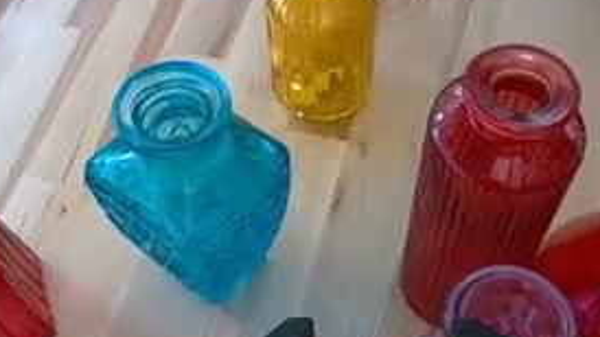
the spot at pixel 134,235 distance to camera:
31.8 centimetres.
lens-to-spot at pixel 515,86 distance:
22.3 centimetres.
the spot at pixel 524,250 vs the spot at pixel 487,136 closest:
The spot at pixel 487,136.
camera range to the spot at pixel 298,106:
42.5 centimetres.
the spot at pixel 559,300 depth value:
19.3 centimetres.
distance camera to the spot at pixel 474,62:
21.8 centimetres.
